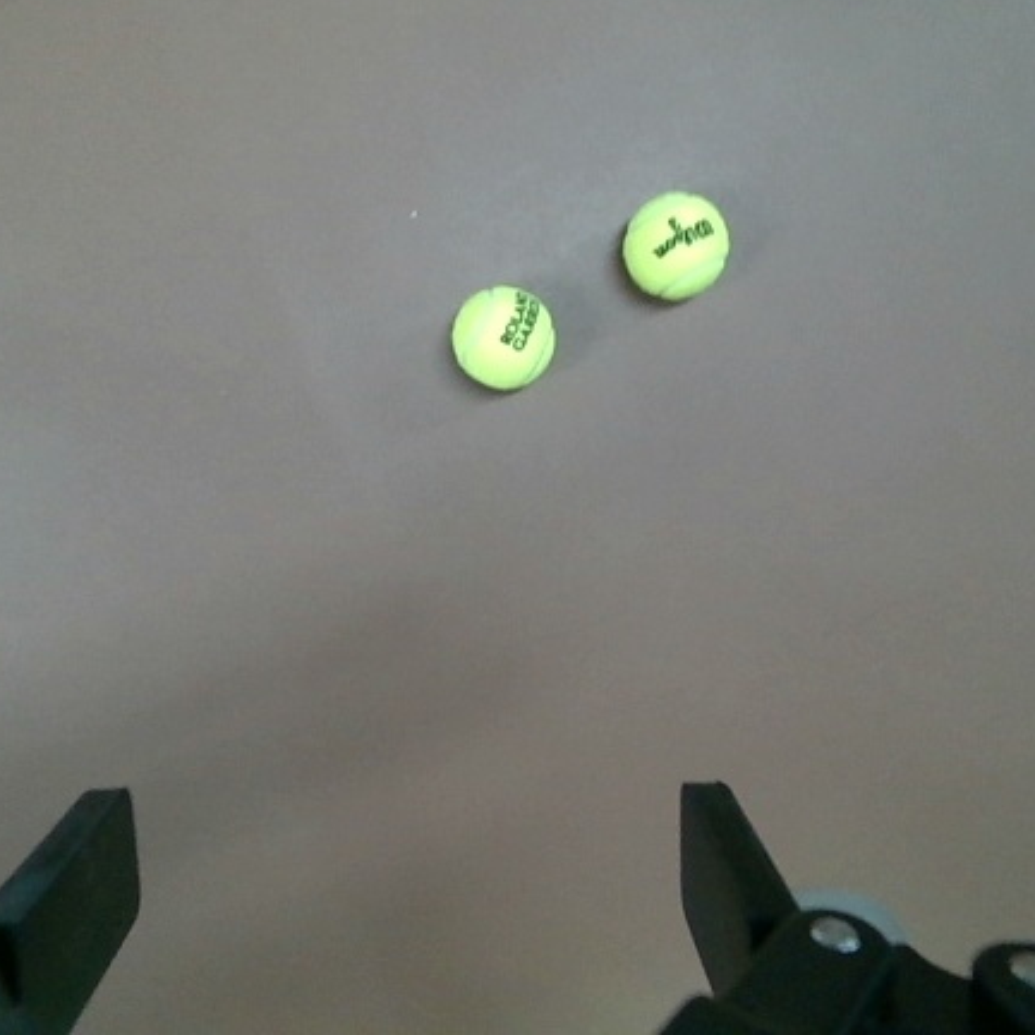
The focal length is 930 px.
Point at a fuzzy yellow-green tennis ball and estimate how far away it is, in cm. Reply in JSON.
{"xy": [674, 238], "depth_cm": 58.7}
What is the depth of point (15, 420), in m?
0.666
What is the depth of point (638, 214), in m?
0.612
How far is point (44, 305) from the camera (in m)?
0.657
